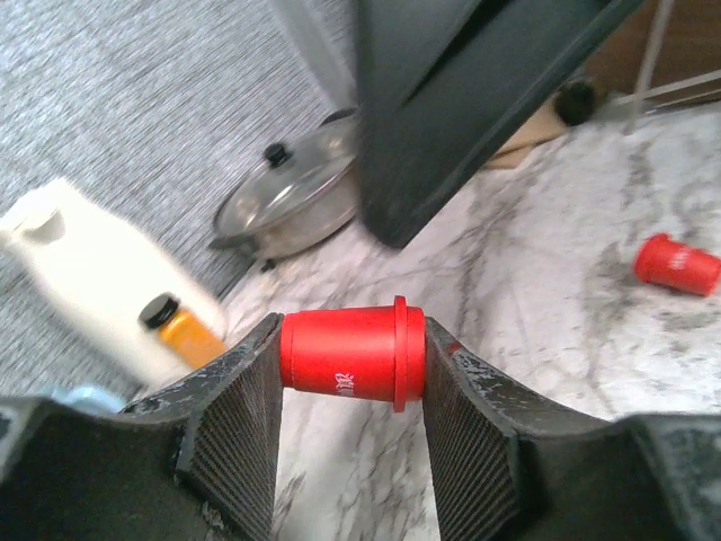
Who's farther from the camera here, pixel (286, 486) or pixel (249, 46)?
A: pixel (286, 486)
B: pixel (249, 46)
B
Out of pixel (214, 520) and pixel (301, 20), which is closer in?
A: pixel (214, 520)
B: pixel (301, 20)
A
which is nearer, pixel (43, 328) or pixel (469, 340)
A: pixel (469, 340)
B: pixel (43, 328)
A
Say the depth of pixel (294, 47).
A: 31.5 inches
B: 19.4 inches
A
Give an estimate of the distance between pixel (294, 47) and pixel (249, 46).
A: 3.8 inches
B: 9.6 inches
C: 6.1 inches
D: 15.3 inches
A
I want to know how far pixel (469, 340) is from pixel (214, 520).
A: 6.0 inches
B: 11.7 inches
B
